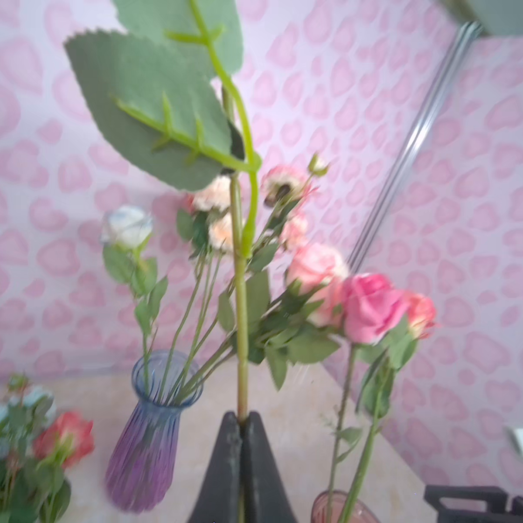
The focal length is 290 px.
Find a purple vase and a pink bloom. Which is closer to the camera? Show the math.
Purple vase: pixel (141, 463), depth: about 42.2 cm
Pink bloom: pixel (374, 302), depth: about 23.7 cm
Compare the depths: 23.7 < 42.2
Closer to the camera: pink bloom
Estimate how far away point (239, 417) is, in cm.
9.2
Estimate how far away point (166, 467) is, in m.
0.449
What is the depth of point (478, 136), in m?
0.705
